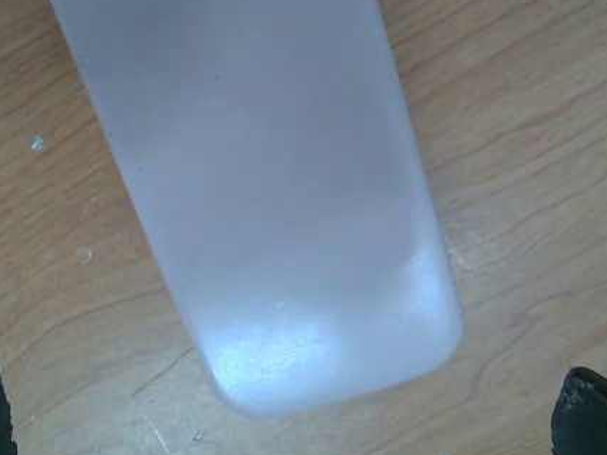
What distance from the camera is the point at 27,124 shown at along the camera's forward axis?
0.15m

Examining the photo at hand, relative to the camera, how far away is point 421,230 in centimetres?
13.2

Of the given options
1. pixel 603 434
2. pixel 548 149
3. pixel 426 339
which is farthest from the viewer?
pixel 548 149

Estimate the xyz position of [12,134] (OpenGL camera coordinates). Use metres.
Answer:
(-0.082, 0.026, -0.152)

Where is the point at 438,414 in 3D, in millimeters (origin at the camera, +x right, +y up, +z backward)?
(44, -60, -188)

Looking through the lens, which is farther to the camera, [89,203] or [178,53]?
[89,203]

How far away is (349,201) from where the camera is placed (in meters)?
0.13

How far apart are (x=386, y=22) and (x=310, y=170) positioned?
53 mm

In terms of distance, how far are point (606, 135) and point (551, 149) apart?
16 millimetres

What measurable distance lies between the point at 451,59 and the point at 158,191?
0.09 meters

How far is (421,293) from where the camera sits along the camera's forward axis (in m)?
0.14

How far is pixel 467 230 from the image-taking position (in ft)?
0.56

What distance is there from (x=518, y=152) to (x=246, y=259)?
3.41 inches

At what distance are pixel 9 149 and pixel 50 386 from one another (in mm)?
76

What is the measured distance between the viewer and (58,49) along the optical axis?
0.481ft

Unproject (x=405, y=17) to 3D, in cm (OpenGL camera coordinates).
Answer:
(2.7, 5.7, -15.0)

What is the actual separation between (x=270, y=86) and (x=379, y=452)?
5.15 inches

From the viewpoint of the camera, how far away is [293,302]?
13.5 cm

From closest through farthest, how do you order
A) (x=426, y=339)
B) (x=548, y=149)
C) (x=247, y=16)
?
(x=247, y=16) → (x=426, y=339) → (x=548, y=149)

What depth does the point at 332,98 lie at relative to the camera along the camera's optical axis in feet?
0.40

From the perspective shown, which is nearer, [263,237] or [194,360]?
[263,237]

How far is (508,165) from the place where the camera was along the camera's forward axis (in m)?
0.16

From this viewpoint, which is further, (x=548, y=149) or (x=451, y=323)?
(x=548, y=149)
